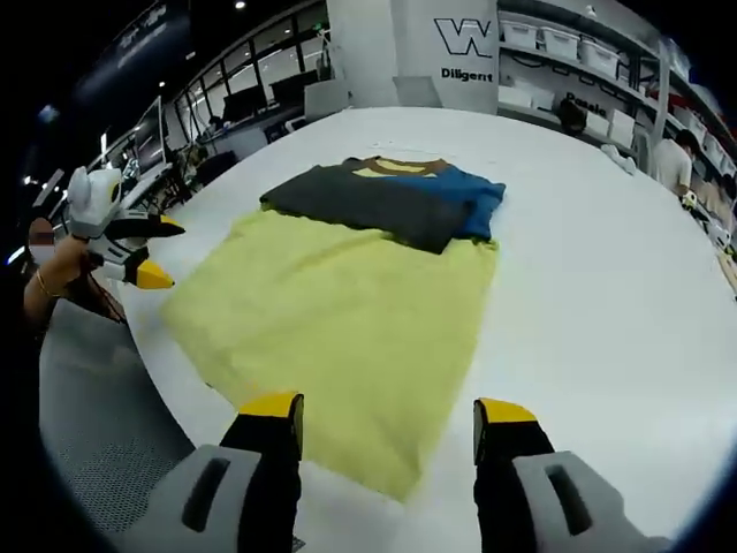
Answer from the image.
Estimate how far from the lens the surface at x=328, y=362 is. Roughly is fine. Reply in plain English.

I'd estimate 174 mm.

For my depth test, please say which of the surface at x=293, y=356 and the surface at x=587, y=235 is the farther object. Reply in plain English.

The more distant is the surface at x=587, y=235.

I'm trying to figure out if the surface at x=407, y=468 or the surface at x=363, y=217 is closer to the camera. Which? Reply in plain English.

The surface at x=407, y=468.

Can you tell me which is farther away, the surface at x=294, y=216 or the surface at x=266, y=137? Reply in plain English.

The surface at x=266, y=137 is farther.

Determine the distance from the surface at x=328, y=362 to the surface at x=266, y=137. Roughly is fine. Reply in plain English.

Roughly 2263 mm in a straight line.

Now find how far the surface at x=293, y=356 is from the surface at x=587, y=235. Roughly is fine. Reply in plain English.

roughly 374 mm

